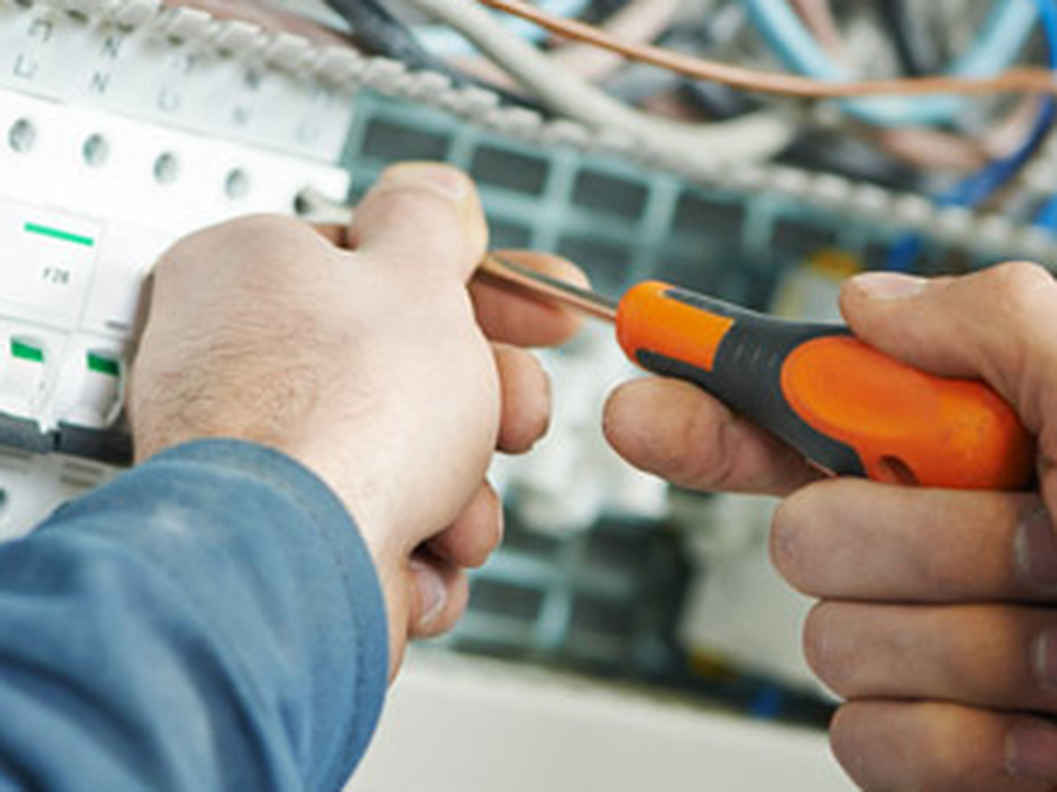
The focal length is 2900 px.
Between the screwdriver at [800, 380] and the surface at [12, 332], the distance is 0.186 m.
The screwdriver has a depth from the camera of 0.634 m.
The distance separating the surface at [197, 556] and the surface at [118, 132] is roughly 0.168 m.
